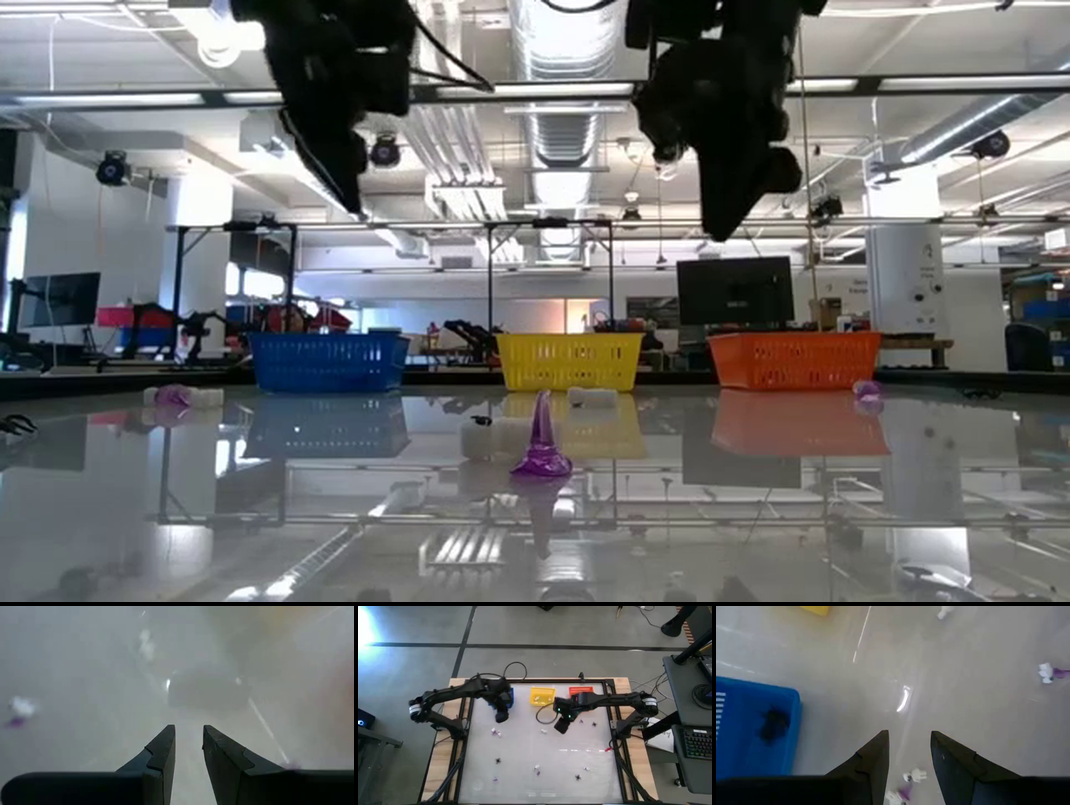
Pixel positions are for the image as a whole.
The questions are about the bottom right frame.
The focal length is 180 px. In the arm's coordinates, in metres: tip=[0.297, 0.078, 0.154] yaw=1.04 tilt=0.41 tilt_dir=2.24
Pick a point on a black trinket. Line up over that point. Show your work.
Black trinket: at (774, 722)
Where the gripper would land: (885, 723)
Error right in the picture ~ -0.148 m
Error up in the picture ~ 0.003 m
Picture right, in the arm's axes = (cos(yaw), sin(yaw)) = (cos(1.04), sin(1.04)) = (0.506, 0.862)
Picture up, in the arm's axes = (-sin(yaw), cos(yaw)) = (-0.862, 0.506)
Move = error right * picture right + error up * picture up = -0.148 * (0.506, 0.862) + 0.003 * (-0.862, 0.506) = (-0.077, -0.126) m
Target = tip + move = (0.297, 0.078) + (-0.077, -0.126) = (0.220, -0.048) m
Length of the move = sqrt((-0.077)**2 + (-0.126)**2) = 0.148 m
Lined up before moving (within 0.02 m)? 0.148 >= 0.02, so no
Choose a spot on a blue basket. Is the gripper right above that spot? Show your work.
Blue basket: at (749, 733)
Where the gripper would land: (885, 723)
Error right in the picture ~ -0.179 m
Error up in the picture ~ -0.011 m
Picture right, in the arm's axes = (cos(yaw), sin(yaw)) = (cos(1.04), sin(1.04)) = (0.506, 0.862)
Picture up, in the arm's axes = (-sin(yaw), cos(yaw)) = (-0.862, 0.506)
Move = error right * picture right + error up * picture up = -0.179 * (0.506, 0.862) + (-0.011) * (-0.862, 0.506) = (-0.081, -0.160) m
Target = tip + move = (0.297, 0.078) + (-0.081, -0.160) = (0.216, -0.082) m
Length of the move = sqrt((-0.081)**2 + (-0.160)**2) = 0.179 m
Lined up (within 0.02 m)? 0.179 >= 0.02, so no
